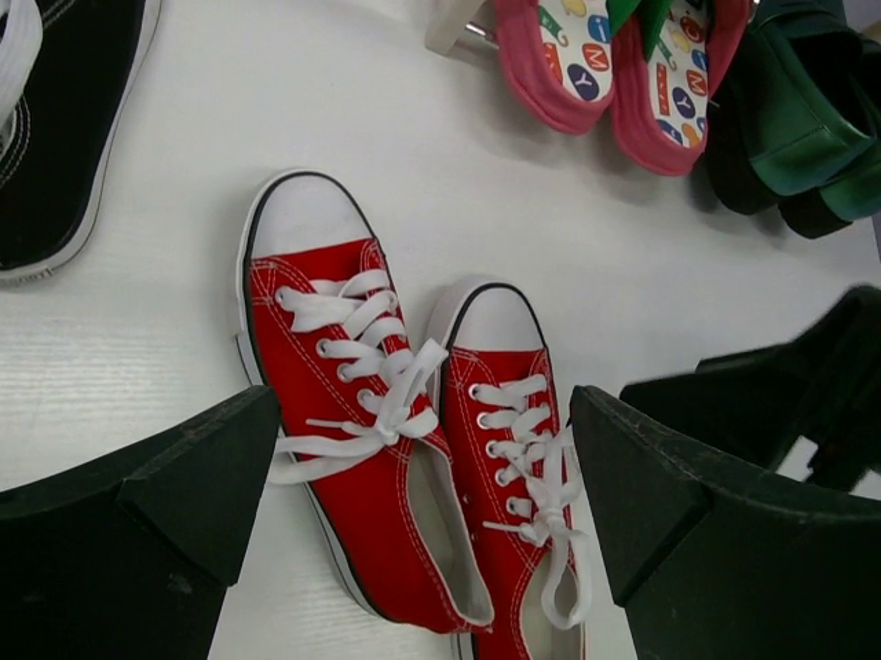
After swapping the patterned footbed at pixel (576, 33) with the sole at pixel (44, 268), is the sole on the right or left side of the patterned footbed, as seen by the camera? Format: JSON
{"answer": "right"}
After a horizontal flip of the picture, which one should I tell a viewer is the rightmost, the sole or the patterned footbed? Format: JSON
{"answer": "the sole"}
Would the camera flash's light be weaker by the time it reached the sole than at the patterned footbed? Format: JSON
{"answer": "no"}
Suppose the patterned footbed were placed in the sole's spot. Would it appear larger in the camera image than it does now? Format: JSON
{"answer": "yes"}
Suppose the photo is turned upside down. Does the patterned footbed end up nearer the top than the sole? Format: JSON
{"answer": "no"}
